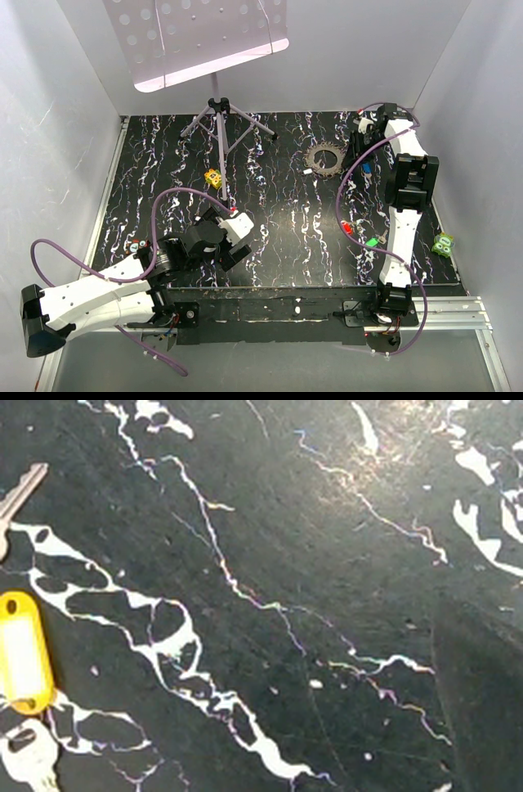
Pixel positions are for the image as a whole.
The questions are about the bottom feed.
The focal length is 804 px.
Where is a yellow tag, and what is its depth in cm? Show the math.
Pixel: (21, 646)
Opposite edges: (8, 590), (35, 715)
Apparent span = sqrt((35 - 8)**2 + (715 - 590)**2) = 128 px
Actual span ~ 5.0 cm
Depth = focal length * actual span / apparent span = 804 * 5.0 / 128 = 31.4 cm
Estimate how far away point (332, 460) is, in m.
0.284
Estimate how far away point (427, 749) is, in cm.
27.0
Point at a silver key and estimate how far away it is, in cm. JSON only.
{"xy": [38, 766], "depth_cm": 31.5}
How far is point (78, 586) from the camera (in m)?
0.314
